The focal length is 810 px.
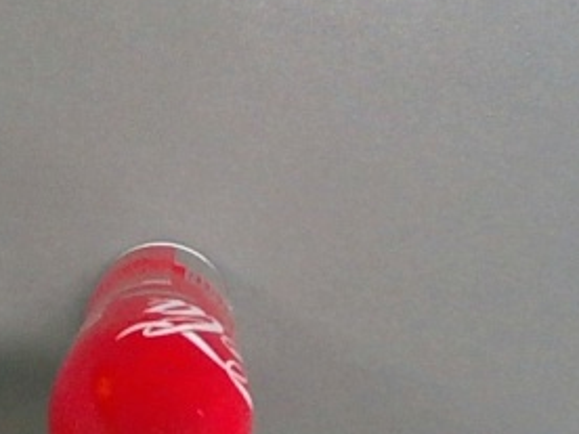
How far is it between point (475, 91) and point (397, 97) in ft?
0.096

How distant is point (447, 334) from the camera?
324mm

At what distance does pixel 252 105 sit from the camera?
297 millimetres

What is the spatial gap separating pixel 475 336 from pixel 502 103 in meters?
0.090

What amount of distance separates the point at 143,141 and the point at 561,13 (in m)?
0.160

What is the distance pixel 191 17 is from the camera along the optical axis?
0.288 metres

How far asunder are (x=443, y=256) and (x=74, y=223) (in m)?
0.140

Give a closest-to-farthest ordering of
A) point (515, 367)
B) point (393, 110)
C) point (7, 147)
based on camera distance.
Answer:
point (7, 147)
point (393, 110)
point (515, 367)

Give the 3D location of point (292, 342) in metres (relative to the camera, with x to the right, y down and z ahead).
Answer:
(0.001, 0.048, 0.313)

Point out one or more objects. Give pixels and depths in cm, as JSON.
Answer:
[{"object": "bottle", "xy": [145, 384], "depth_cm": 17.6}]

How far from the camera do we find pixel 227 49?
292 millimetres

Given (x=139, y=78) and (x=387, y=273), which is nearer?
(x=139, y=78)

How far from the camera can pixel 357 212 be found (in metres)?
0.310

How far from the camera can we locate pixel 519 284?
0.326 m

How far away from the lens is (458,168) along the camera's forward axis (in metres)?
0.315

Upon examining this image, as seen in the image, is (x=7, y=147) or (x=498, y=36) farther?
(x=498, y=36)

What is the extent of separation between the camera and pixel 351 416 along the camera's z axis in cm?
32.2

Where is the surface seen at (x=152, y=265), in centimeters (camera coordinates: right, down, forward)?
(-4.7, 1.6, 26.9)
